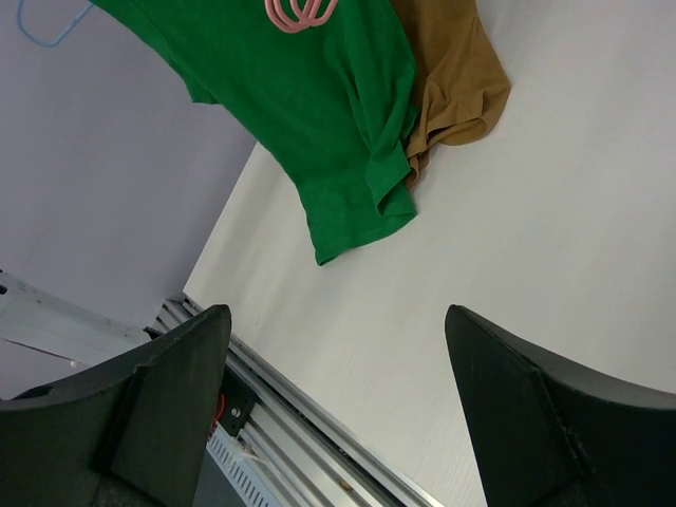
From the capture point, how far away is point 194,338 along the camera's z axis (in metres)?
0.112

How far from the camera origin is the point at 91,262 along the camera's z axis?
786 millimetres

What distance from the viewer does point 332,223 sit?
0.599 m

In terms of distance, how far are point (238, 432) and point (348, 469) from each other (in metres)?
0.208

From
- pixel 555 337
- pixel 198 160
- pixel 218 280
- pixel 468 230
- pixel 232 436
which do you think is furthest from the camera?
pixel 198 160

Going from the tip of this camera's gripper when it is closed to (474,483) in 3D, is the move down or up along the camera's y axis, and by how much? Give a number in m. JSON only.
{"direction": "down", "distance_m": 0.189}

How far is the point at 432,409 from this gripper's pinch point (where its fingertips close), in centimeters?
32.8

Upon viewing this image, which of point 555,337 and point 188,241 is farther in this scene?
point 188,241

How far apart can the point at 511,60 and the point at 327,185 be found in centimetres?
29.1

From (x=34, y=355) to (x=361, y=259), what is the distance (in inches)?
25.72

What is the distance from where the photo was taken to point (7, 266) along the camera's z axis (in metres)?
0.704

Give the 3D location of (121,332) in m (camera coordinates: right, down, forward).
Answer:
(-0.289, 0.097, 0.539)

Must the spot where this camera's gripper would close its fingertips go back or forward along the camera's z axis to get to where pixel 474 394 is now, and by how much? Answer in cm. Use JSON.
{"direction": "back", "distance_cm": 3.2}

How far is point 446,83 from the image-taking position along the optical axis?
0.548 meters

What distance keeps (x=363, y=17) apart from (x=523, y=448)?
0.518 metres

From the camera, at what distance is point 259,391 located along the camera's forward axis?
60.6 centimetres

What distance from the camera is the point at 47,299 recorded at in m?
0.471

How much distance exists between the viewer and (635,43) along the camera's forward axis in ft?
1.405

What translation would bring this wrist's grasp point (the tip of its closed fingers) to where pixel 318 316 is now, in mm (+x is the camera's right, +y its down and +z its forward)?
(-32, 63, 437)

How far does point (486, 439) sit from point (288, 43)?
48.5 centimetres

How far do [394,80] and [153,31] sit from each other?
0.283m

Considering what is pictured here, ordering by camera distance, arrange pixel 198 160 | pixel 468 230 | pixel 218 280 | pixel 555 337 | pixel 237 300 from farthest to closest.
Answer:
pixel 198 160
pixel 218 280
pixel 237 300
pixel 468 230
pixel 555 337

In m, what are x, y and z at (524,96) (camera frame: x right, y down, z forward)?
(0.219, -0.194, 0.493)

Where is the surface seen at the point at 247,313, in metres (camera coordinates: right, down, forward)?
(-0.159, 0.092, 0.695)

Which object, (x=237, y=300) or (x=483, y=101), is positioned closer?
(x=483, y=101)

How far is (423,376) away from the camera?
0.451 metres

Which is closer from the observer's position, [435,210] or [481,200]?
[481,200]
